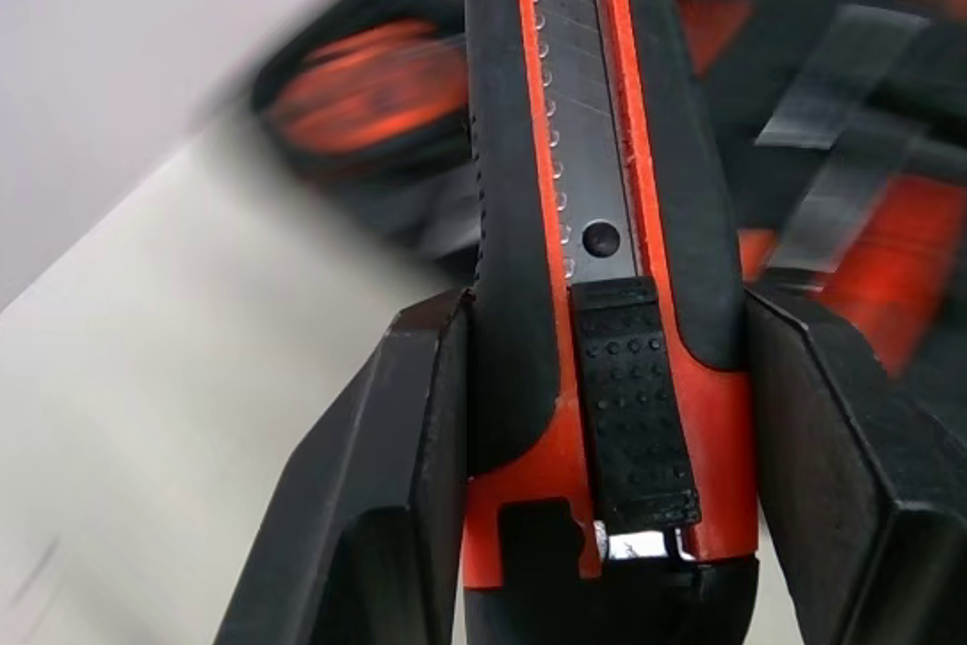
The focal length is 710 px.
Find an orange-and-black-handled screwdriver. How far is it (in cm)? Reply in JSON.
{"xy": [613, 522], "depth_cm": 8.2}
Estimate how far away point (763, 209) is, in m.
0.211
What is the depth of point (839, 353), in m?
0.072
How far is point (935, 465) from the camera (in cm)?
6.1
